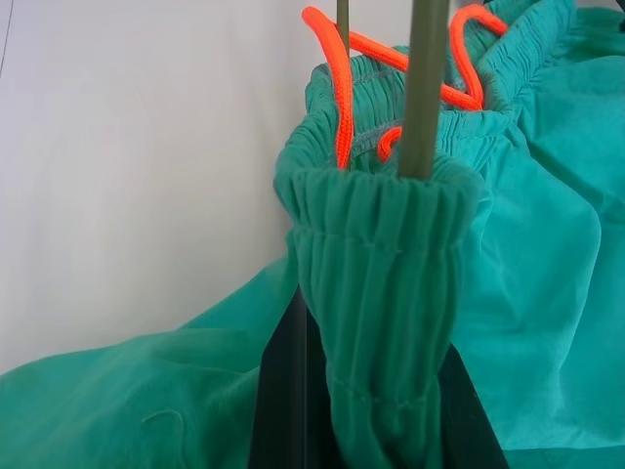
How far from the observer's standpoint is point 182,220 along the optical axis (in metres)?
0.180

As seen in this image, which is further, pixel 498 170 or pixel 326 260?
pixel 498 170

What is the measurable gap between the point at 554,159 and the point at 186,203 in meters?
0.152

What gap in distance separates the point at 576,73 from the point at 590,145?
0.031 meters

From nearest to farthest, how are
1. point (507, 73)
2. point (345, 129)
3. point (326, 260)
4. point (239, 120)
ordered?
point (326, 260) < point (345, 129) < point (507, 73) < point (239, 120)

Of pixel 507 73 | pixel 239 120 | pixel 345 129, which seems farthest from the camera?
pixel 239 120

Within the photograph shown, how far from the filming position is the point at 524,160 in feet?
0.401

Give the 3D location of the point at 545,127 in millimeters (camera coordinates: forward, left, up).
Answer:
(128, -78, 37)

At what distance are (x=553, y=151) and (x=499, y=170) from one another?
0.87 inches

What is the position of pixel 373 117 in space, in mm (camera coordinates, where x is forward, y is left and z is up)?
(114, -18, 35)

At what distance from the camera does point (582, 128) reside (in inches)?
4.93

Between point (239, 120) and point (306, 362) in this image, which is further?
point (239, 120)

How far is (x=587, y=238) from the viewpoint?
10.9 centimetres

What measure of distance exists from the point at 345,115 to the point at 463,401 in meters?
0.072

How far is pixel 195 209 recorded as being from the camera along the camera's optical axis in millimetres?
182

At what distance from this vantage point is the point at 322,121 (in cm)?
9.4

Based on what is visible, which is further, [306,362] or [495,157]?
[495,157]

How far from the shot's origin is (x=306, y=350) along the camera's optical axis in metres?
0.066

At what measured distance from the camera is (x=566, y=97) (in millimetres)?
131

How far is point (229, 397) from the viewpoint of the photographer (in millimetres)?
81

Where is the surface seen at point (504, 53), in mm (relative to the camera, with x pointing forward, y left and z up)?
(131, -66, 63)

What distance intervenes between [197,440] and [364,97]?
0.099 meters

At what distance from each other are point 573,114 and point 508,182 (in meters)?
0.037
